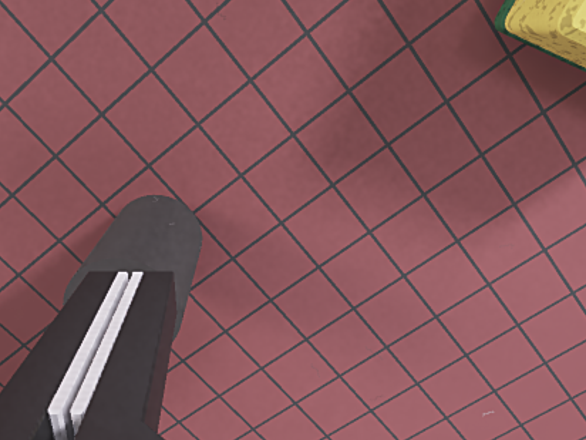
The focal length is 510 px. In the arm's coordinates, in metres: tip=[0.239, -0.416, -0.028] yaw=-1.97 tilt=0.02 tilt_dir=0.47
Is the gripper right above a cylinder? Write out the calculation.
Cylinder: at (148, 245)
Going straight down, the gripper lands at: (183, 186)
Offset right in the picture: about -0.003 m
Offset up in the picture: about -0.005 m
Picture right, in the arm's axes = (cos(yaw), sin(yaw)) = (cos(-1.97), sin(-1.97)) = (-0.389, -0.921)
Picture up, in the arm's axes = (-sin(yaw), cos(yaw)) = (0.921, -0.389)
Move = offset right * picture right + offset up * picture up = -0.003 * (-0.389, -0.921) + (-0.005) * (0.921, -0.389) = (-0.003, 0.005) m
Target = tip + move = (0.239, -0.416) + (-0.003, 0.005) = (0.236, -0.411) m
Length of the move = sqrt((-0.003)^2 + 0.005^2) = 0.006 m
Lined up (within 0.02 m)? 0.006 < 0.02, so yes
